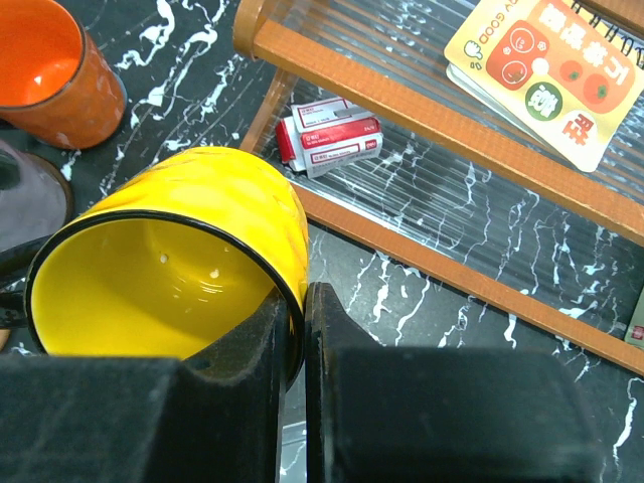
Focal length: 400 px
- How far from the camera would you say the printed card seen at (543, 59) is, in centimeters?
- Depth: 21.8 centimeters.
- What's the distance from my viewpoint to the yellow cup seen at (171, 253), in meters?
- Estimated at 0.174 meters.
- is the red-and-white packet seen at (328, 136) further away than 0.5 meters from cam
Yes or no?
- No.
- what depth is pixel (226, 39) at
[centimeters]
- Close to 37.3 centimeters.
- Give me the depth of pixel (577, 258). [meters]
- It's 0.387 meters away.
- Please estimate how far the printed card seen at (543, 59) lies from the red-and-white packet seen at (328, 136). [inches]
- 6.4 inches
